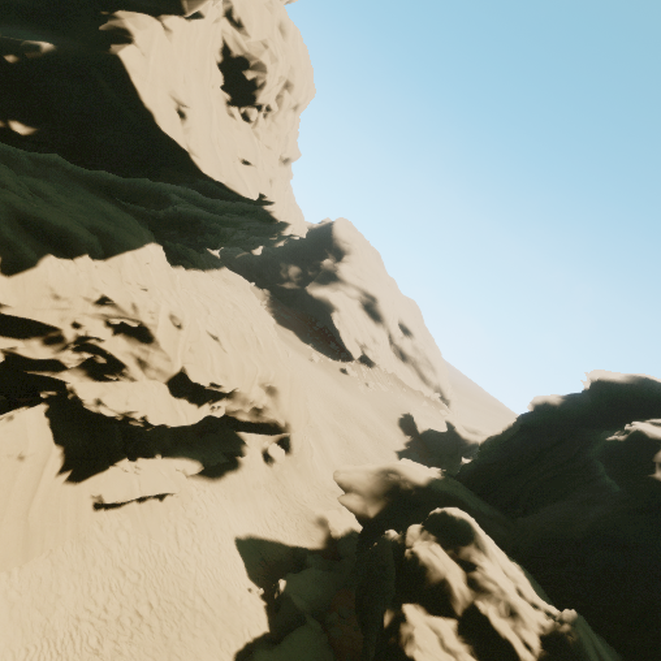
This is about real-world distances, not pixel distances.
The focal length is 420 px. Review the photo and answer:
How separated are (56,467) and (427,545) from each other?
41.2 feet

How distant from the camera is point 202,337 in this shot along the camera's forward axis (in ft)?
63.9

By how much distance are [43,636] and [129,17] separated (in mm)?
19354

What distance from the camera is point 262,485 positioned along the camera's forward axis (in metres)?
26.2

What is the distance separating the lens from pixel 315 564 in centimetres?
2141

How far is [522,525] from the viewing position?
1842 cm

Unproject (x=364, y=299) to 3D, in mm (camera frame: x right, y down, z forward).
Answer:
(5836, -5248, 73085)

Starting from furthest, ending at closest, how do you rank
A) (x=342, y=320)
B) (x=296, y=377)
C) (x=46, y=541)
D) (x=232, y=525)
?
(x=342, y=320) → (x=296, y=377) → (x=232, y=525) → (x=46, y=541)

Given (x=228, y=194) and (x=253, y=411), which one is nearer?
(x=228, y=194)

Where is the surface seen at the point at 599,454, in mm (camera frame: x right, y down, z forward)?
(11493, 5364, 18330)

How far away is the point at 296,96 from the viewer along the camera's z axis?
21.6 m

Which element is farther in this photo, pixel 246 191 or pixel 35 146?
pixel 246 191

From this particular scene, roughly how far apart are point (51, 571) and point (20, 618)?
1.53 metres

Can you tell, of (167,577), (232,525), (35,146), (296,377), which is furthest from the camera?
(296,377)

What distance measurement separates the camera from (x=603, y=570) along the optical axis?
14.5m

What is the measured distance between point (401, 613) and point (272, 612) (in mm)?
8176

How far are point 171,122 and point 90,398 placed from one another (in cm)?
977

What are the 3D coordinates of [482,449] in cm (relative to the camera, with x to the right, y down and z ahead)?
(1014, 806, 2840)

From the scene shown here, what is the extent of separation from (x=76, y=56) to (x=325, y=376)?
45971 millimetres

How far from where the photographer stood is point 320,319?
69330mm

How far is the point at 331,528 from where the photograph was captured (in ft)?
86.2

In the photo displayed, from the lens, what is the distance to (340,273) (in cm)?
7553

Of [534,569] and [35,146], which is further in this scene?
[534,569]
